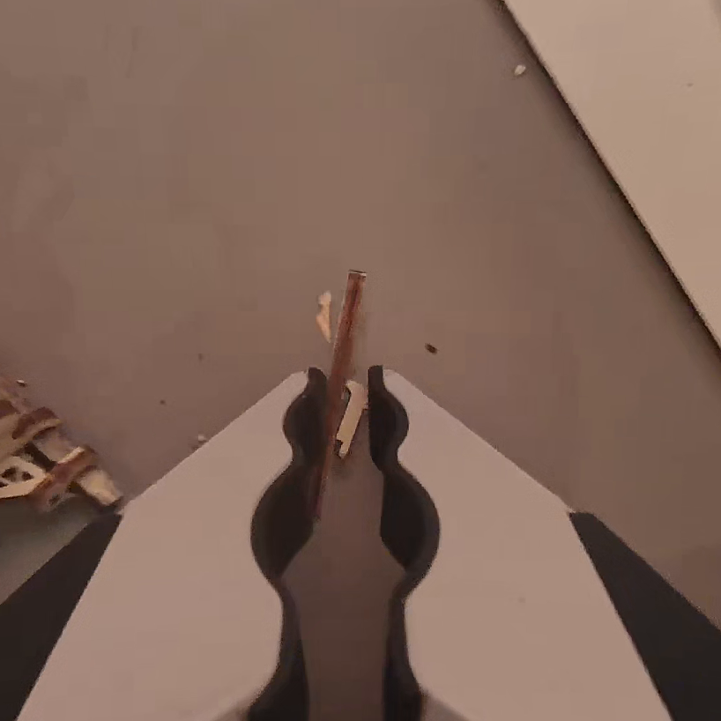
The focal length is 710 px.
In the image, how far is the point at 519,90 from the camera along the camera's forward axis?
0.178 m

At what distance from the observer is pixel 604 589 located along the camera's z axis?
0.081m

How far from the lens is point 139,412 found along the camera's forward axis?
0.538 feet

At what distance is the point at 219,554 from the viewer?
8.4cm

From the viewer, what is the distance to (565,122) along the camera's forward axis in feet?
0.576

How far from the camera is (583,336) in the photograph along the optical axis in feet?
0.535

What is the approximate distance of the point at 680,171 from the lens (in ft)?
0.548

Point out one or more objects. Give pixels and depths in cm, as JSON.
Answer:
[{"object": "thin wooden strip", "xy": [344, 360], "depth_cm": 16.3}]

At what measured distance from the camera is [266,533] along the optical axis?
92mm
